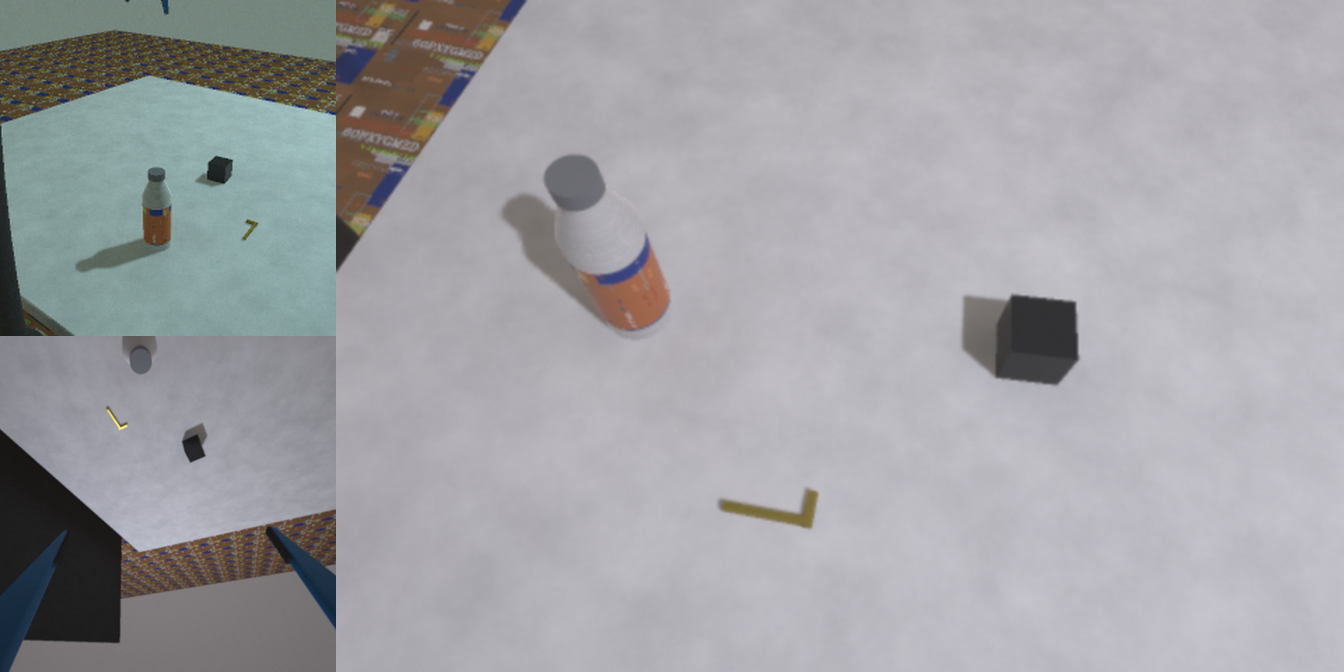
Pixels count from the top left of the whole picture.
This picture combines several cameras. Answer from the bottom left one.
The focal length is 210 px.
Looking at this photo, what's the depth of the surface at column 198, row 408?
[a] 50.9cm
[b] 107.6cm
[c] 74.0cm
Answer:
a
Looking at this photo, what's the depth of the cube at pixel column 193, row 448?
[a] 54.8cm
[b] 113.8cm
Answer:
a
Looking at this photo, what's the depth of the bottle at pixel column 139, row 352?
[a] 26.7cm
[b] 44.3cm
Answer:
a
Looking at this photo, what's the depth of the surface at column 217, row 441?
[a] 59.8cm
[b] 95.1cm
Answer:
a
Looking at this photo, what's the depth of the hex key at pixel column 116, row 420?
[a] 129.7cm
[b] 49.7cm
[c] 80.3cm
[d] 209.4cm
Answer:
b
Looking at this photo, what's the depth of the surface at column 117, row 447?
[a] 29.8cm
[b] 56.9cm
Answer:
b
